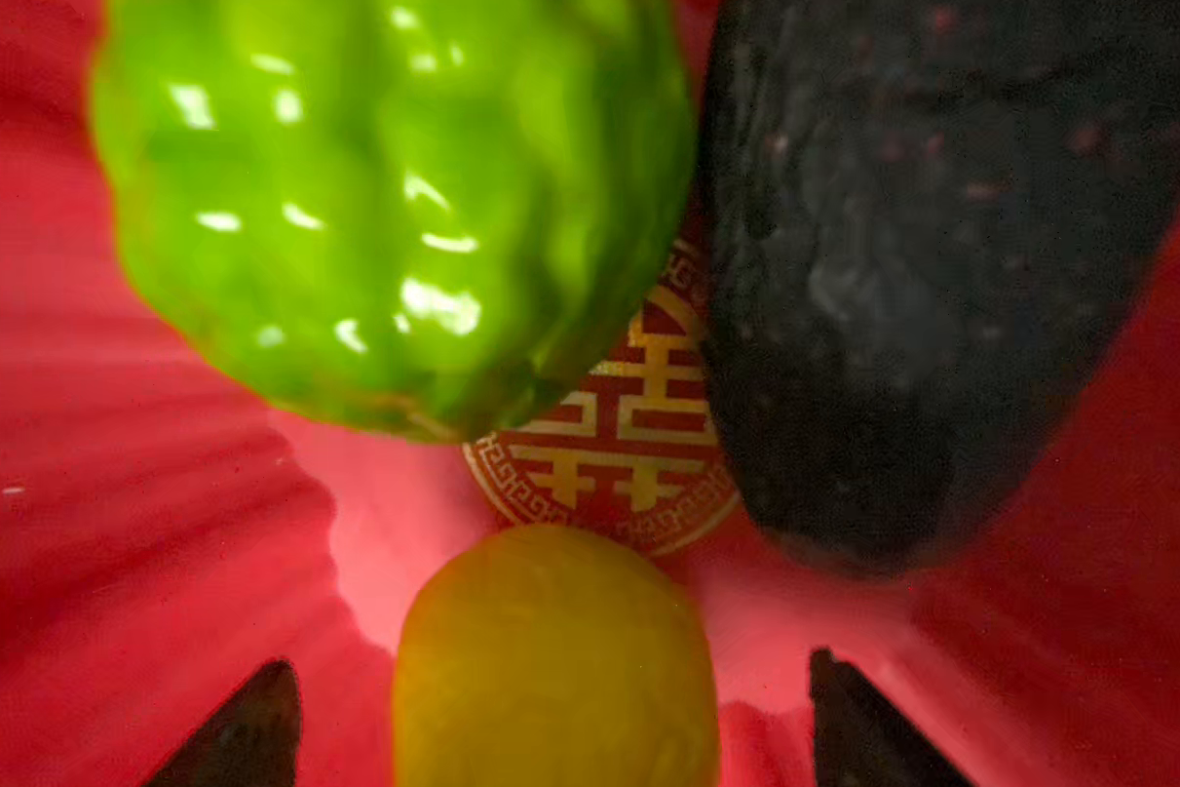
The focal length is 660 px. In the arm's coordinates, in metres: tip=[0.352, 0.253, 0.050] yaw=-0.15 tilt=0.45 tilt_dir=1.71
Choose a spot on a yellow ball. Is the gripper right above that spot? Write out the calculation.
Yellow ball: pixel (555, 728)
Going straight down, the gripper lands at: (553, 701)
Gap right in the picture ≈ 0.003 m
Gap up in the picture ≈ 0.003 m
Picture right, in the arm's axes = (cos(yaw), sin(yaw)) = (cos(-0.15), sin(-0.15)) = (0.989, -0.149)
Picture up, in the arm's axes = (-sin(yaw), cos(yaw)) = (0.149, 0.989)
Move = gap right * picture right + gap up * picture up = 0.003 * (0.989, -0.149) + 0.003 * (0.149, 0.989) = (0.003, 0.003) m
Target = tip + move = (0.352, 0.253) + (0.003, 0.003) = (0.355, 0.256) m
Length of the move = sqrt(0.003^2 + 0.003^2) = 0.004 m
Lined up (within 0.02 m)? 0.004 < 0.02, so yes
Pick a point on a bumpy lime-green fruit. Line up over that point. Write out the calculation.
Bumpy lime-green fruit: pixel (387, 109)
Going straight down, the gripper lands at: (553, 701)
Gap right in the picture ≈ -0.008 m
Gap up in the picture ≈ 0.069 m
Picture right, in the arm's axes = (cos(yaw), sin(yaw)) = (cos(-0.15), sin(-0.15)) = (0.989, -0.149)
Picture up, in the arm's axes = (-sin(yaw), cos(yaw)) = (0.149, 0.989)
Move = gap right * picture right + gap up * picture up = -0.008 * (0.989, -0.149) + 0.069 * (0.149, 0.989) = (0.002, 0.069) m
Target = tip + move = (0.352, 0.253) + (0.002, 0.069) = (0.354, 0.322) m
Length of the move = sqrt(0.002^2 + 0.069^2) = 0.069 m
Lined up before moving (within 0.02 m)? 0.069 >= 0.02, so no
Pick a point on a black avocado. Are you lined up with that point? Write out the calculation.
Black avocado: pixel (955, 161)
Going straight down, the gripper lands at: (553, 701)
Gap right in the picture ≈ 0.044 m
Gap up in the picture ≈ 0.066 m
Picture right, in the arm's axes = (cos(yaw), sin(yaw)) = (cos(-0.15), sin(-0.15)) = (0.989, -0.149)
Picture up, in the arm's axes = (-sin(yaw), cos(yaw)) = (0.149, 0.989)
Move = gap right * picture right + gap up * picture up = 0.044 * (0.989, -0.149) + 0.066 * (0.149, 0.989) = (0.053, 0.059) m
Target = tip + move = (0.352, 0.253) + (0.053, 0.059) = (0.405, 0.312) m
Length of the move = sqrt(0.053^2 + 0.059^2) = 0.079 m
Lined up (within 0.02 m)? 0.079 >= 0.02, so no
